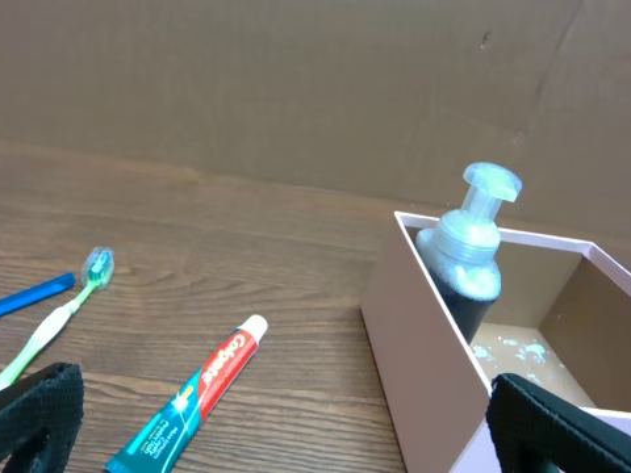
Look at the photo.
After a horizontal flip (left swapped with right), which half of the image would the part of the box at (581, 330) be in, left or right?
Answer:
left
Viewing the camera frame through a mirror by mistake, on which side of the gripper would the bottle at (456, 247) seem to be, right or left?
Answer:
left
